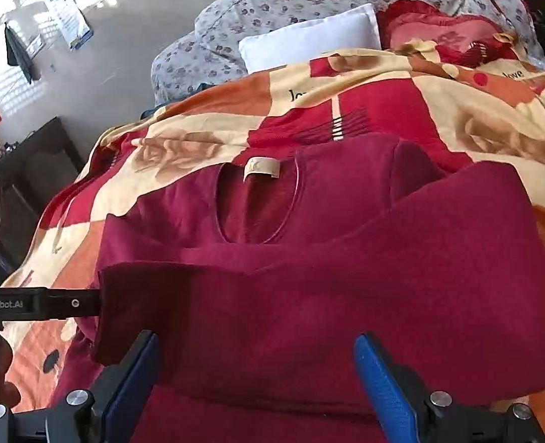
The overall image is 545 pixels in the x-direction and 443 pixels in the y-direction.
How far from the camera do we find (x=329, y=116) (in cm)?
42.1

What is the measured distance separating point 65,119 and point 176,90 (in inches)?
42.49

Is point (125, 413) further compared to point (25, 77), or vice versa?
point (25, 77)

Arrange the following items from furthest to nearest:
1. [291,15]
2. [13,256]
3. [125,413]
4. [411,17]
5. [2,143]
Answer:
[2,143] > [13,256] > [291,15] > [411,17] > [125,413]

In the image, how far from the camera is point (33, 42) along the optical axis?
1.172m

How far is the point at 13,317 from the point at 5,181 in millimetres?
1684

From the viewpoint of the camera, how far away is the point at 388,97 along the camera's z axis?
14.95 inches

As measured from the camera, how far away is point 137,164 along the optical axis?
48.7 centimetres

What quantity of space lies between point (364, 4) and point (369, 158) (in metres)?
0.758

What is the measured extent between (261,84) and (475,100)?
37.8cm

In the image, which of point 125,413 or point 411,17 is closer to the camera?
point 125,413

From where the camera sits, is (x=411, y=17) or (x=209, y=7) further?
(x=209, y=7)

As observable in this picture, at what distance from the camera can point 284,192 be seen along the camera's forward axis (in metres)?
0.280

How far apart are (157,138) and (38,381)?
419 millimetres

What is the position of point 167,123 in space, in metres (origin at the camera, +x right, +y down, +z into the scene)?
(-0.199, -0.192, 0.553)

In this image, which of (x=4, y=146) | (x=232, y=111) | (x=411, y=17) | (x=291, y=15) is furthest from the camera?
(x=4, y=146)

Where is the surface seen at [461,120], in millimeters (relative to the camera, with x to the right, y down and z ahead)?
(245, -137, 333)

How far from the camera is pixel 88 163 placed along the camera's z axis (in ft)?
2.048

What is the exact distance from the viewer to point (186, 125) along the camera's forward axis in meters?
0.522

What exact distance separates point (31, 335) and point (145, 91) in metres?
1.354

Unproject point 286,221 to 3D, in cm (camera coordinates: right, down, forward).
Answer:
(1.2, 0.0, 26.2)

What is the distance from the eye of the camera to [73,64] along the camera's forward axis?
1.274 metres

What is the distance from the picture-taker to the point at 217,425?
0.162 metres
